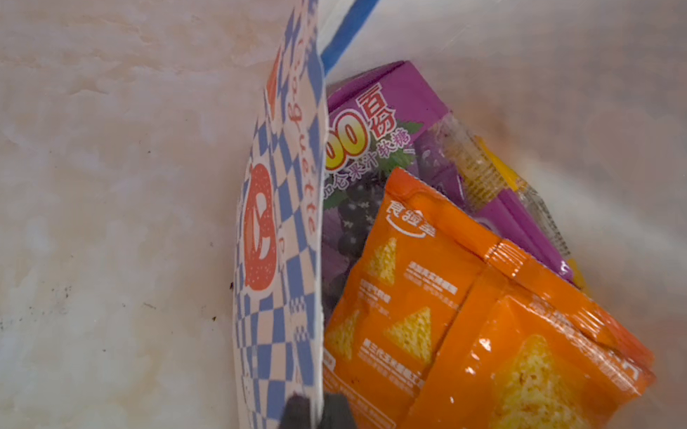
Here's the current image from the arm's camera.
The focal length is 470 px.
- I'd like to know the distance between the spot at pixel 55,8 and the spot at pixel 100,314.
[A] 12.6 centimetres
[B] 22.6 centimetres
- B
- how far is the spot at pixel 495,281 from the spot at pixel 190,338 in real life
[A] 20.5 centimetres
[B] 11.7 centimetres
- A
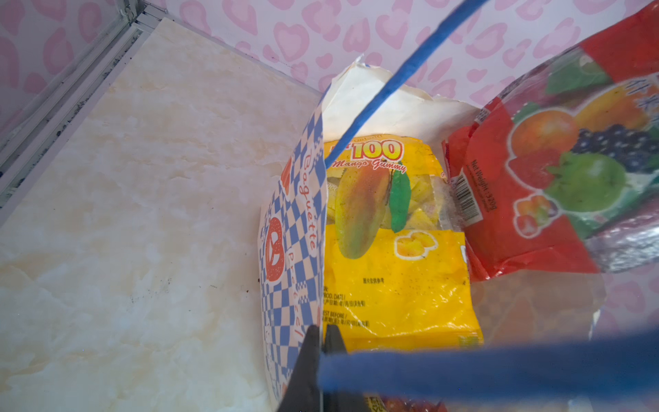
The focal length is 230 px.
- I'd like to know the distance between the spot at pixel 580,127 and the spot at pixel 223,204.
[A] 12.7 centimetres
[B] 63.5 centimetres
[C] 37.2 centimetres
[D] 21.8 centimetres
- C
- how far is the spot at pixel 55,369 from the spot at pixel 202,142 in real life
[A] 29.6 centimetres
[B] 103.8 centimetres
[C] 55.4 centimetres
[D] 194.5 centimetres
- A
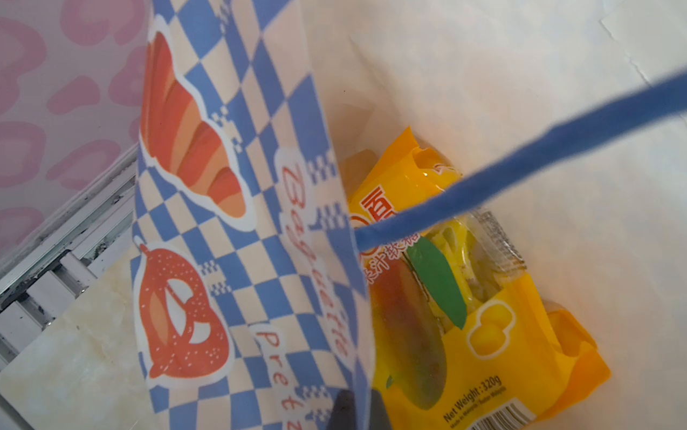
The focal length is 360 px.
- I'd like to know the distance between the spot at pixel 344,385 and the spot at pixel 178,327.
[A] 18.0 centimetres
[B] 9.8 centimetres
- B
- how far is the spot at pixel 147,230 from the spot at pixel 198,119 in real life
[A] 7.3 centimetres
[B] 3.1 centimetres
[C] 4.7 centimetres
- A
